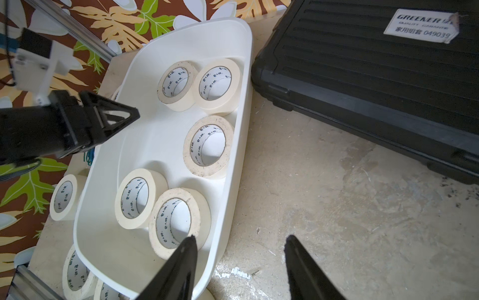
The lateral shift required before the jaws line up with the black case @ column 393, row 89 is 0.183 meters right.
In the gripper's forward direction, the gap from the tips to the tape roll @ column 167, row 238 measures 0.154 meters.
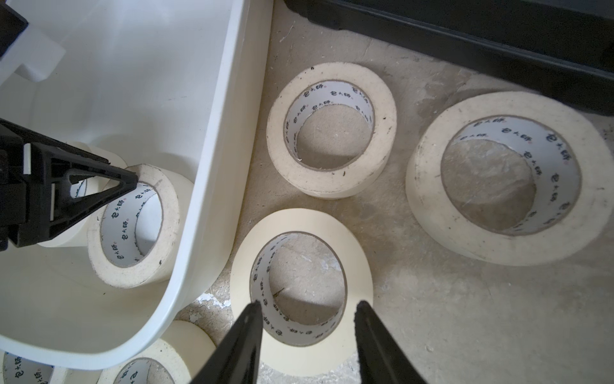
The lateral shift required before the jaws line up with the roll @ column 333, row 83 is 0.024 meters right.
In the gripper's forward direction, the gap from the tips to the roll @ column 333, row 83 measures 0.157 meters.
